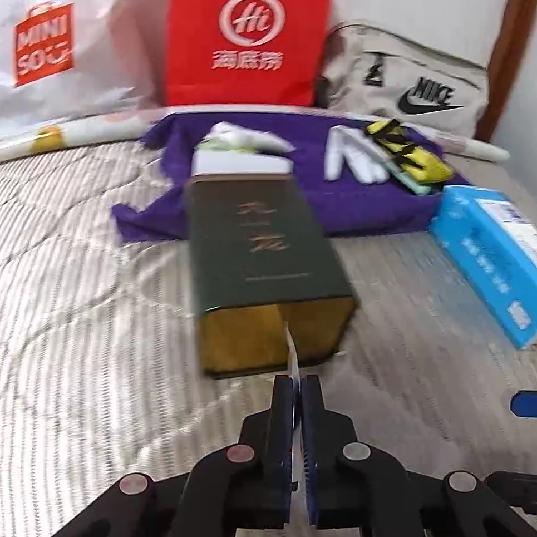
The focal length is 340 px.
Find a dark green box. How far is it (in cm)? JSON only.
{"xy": [266, 257], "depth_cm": 16.8}
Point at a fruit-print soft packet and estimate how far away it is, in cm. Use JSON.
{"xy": [293, 353], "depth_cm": 16.1}
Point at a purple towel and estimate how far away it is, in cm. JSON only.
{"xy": [355, 206], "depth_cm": 27.5}
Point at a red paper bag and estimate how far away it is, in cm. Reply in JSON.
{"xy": [246, 34], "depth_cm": 36.3}
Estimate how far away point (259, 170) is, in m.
0.272
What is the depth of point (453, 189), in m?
0.284
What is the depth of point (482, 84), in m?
0.500
